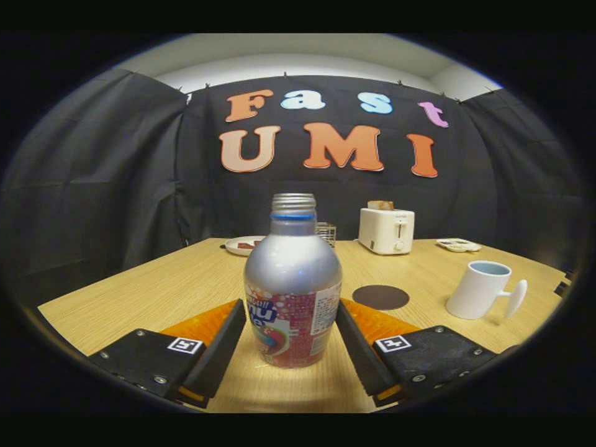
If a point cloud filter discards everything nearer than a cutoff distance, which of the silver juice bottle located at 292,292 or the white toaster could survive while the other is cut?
The white toaster

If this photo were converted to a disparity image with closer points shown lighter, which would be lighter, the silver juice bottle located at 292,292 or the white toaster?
The silver juice bottle

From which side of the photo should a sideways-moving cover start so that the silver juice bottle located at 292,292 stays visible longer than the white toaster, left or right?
Right

